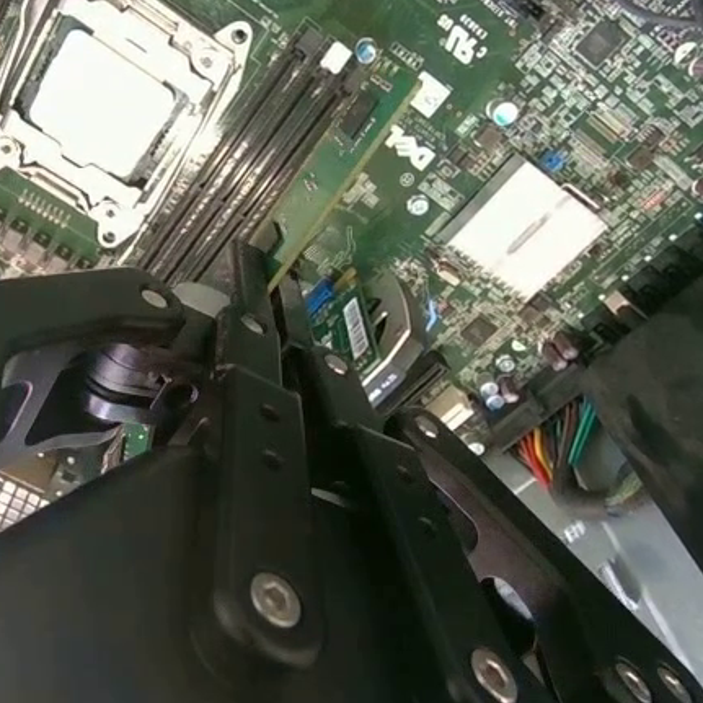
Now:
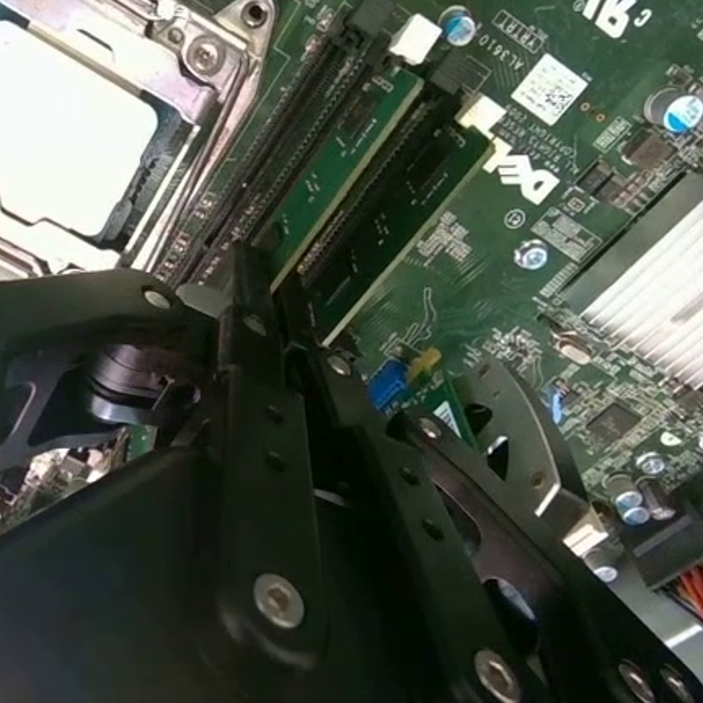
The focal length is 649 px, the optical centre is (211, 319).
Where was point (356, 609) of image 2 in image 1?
on the gripper
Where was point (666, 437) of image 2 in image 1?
[515, 344]
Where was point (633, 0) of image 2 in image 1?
[475, 41]
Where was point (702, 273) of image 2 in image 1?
[524, 220]
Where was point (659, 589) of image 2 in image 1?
[506, 451]
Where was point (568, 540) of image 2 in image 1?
[446, 416]
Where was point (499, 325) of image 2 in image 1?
[399, 255]
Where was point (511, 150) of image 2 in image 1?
[403, 133]
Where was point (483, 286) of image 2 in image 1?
[387, 226]
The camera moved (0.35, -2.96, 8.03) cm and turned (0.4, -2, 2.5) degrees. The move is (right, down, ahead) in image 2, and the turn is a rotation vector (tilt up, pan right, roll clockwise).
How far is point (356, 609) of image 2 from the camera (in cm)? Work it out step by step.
In image 1: it moves with the camera, so can't triangulate
Estimated depth ≈ 7.6 cm
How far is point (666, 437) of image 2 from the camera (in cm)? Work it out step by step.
In image 1: (515, 344)
Lens distortion: too large to triangulate
Estimated depth ≈ 19.6 cm
